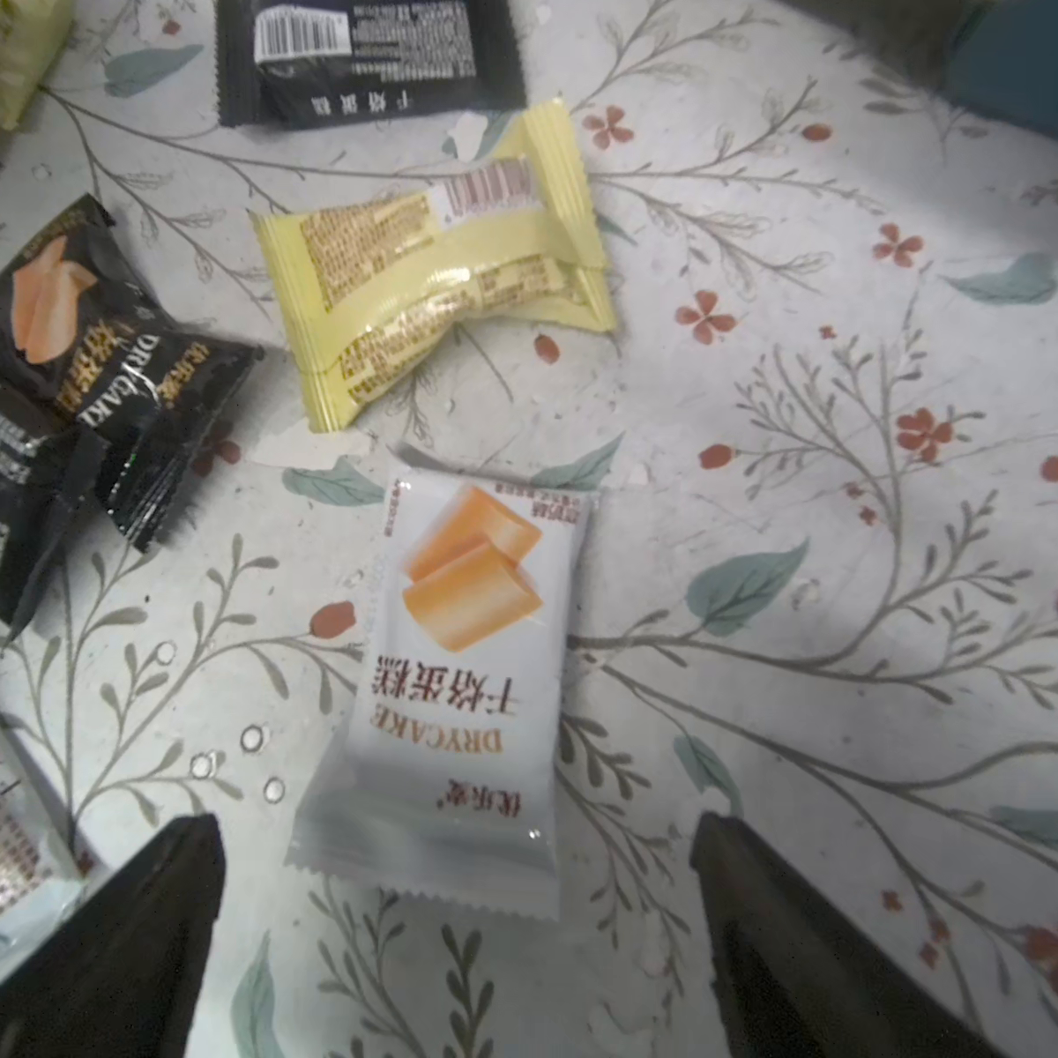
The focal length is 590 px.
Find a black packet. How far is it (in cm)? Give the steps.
Pixel: (324, 63)
Opposite edges: (217, 64), (520, 64)
Span in pixels = 520 - 217 = 303 px
Actual span ≈ 8.7 cm
Distance from the camera = focal length × actual span / span in pixels = 590 × 8.7 / 303 = 16.9 cm
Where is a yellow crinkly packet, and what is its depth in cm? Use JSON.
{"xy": [488, 244], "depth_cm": 12.9}
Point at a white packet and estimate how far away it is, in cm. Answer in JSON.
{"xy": [423, 813], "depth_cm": 12.3}
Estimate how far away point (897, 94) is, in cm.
16.9
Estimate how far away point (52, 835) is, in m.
0.134
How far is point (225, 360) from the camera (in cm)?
14.6
